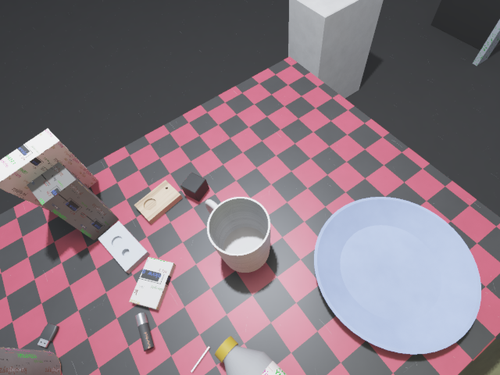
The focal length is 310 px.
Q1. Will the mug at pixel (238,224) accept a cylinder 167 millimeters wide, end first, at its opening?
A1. no

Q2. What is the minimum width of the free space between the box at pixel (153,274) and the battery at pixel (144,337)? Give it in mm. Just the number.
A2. 8

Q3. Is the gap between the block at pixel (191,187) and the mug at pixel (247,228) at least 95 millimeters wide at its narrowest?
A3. no

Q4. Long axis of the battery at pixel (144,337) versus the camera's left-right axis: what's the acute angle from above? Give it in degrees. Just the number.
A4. 65

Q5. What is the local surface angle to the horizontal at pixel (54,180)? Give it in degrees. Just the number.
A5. 0

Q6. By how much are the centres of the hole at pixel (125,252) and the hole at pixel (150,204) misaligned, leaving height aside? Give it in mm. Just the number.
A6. 90

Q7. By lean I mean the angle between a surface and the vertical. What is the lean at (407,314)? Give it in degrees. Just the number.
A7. 90

